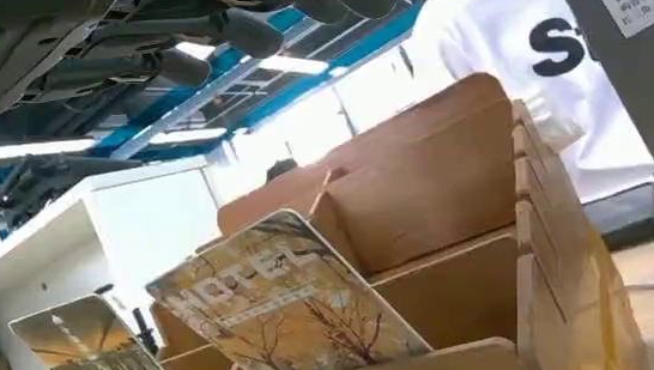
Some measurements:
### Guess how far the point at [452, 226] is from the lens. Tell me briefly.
Along the camera's viewing axis, the point at [452, 226] is 23.7 cm out.

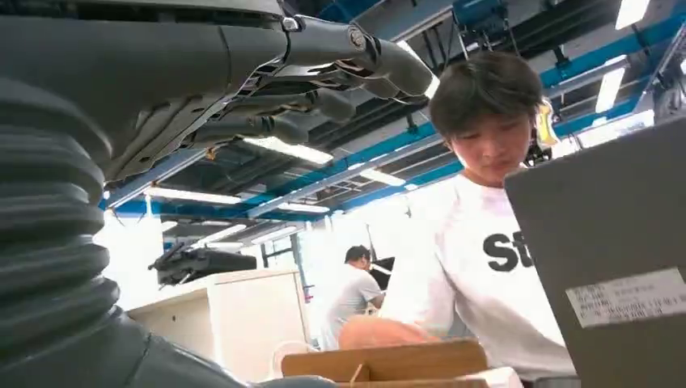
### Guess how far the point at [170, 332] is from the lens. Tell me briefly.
Along the camera's viewing axis, the point at [170, 332] is 77.2 cm out.

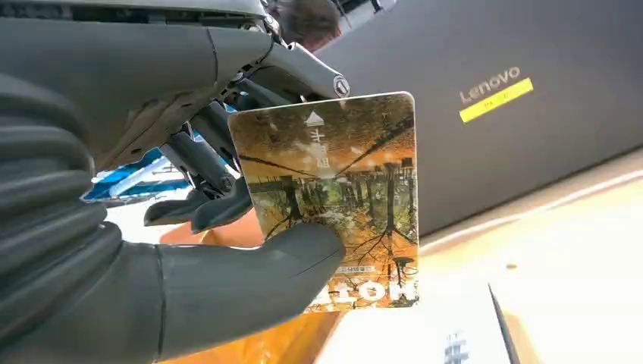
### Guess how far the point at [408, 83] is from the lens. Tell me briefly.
Along the camera's viewing axis, the point at [408, 83] is 34.0 cm out.

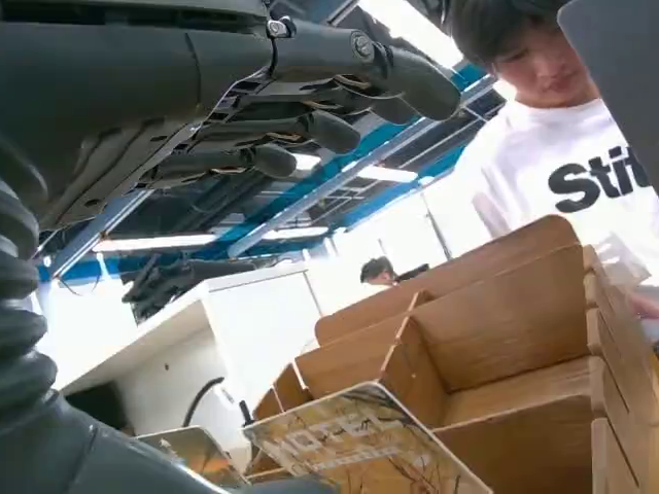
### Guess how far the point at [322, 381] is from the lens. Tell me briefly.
Along the camera's viewing axis, the point at [322, 381] is 27.4 cm out.

